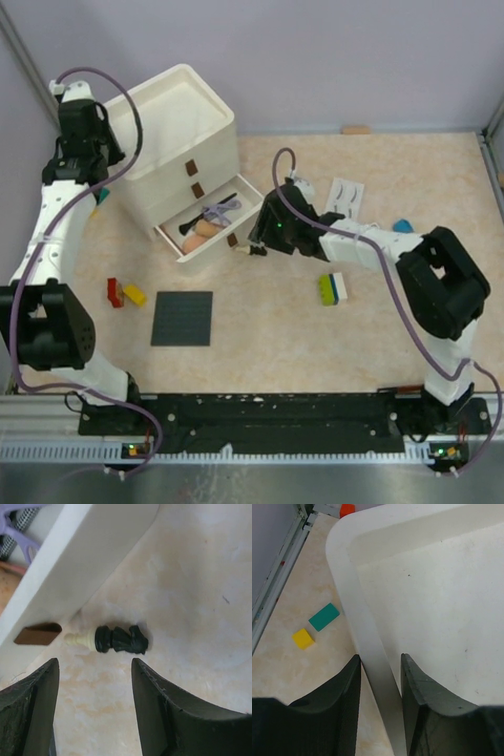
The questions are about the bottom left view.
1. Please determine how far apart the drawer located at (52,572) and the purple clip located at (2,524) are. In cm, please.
11.1 cm.
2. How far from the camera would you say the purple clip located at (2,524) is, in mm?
191 mm.
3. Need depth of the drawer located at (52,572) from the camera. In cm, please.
12.8 cm.
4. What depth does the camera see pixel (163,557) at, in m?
0.172 m.
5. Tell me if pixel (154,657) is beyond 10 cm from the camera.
Yes.
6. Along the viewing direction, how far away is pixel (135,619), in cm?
19.2 cm.
